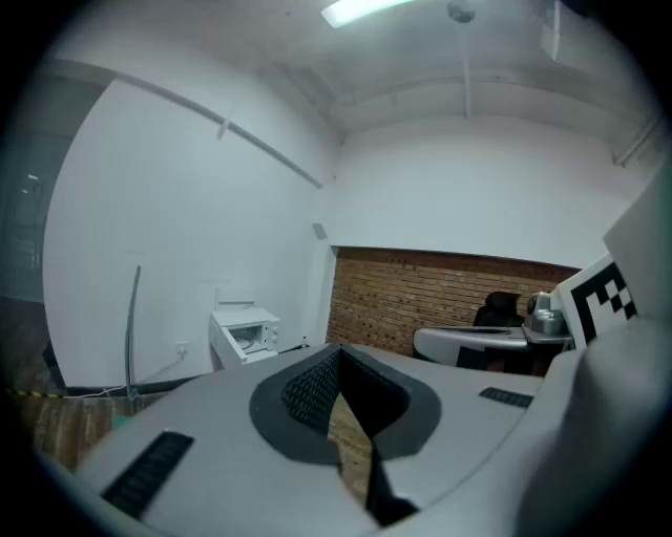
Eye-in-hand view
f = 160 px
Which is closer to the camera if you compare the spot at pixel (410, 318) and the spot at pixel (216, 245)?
the spot at pixel (216, 245)
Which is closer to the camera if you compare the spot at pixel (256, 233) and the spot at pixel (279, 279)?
the spot at pixel (256, 233)
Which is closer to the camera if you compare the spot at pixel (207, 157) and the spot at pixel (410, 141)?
the spot at pixel (207, 157)
